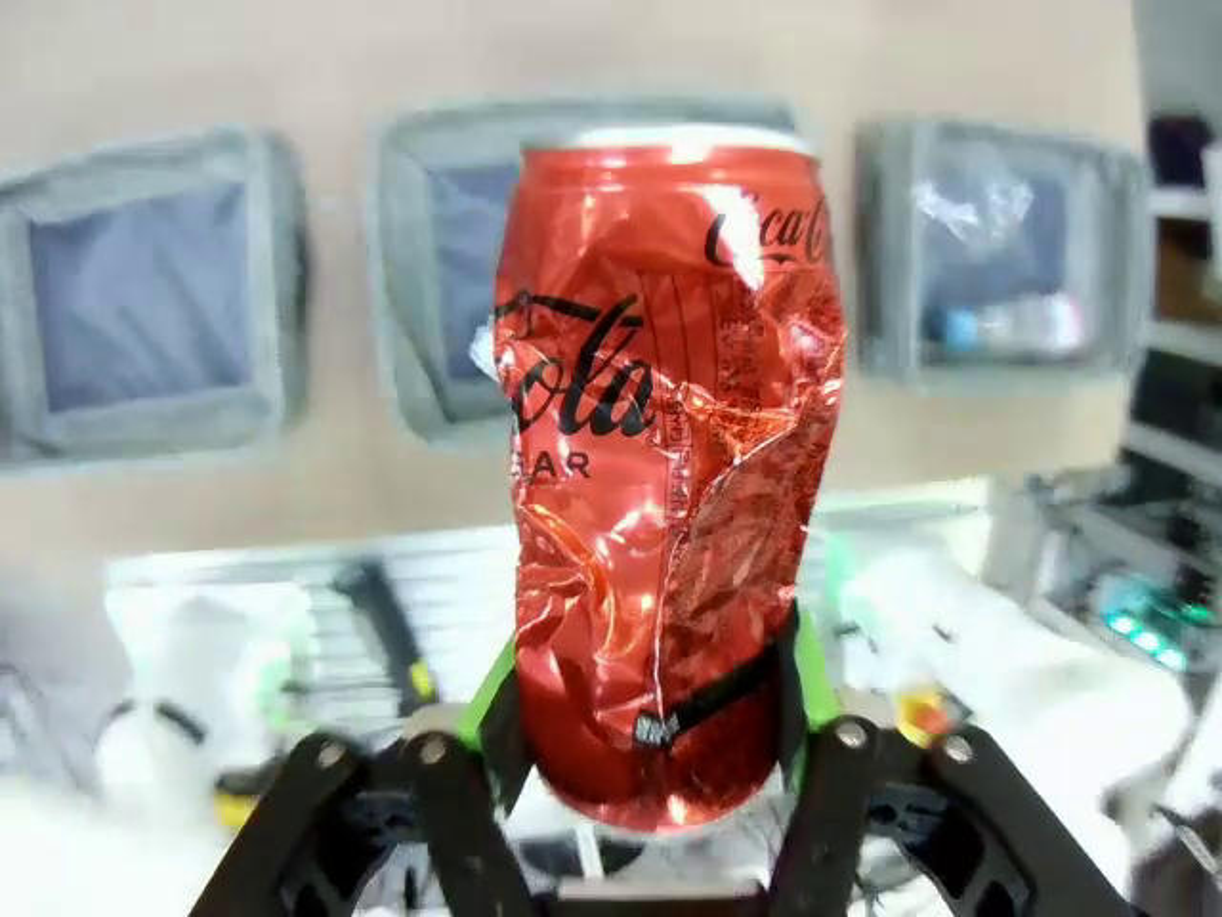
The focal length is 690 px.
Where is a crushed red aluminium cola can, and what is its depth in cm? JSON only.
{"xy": [673, 329], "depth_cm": 9.4}
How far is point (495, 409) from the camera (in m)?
0.50
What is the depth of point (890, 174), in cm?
45.6
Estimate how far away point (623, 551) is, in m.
0.10
